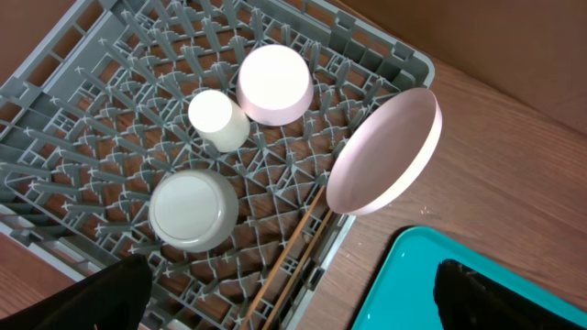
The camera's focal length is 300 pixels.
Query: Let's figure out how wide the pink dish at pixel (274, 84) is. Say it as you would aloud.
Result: one hundred five millimetres
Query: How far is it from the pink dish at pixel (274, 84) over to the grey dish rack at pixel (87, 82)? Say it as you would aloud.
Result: three hundred twenty-three millimetres
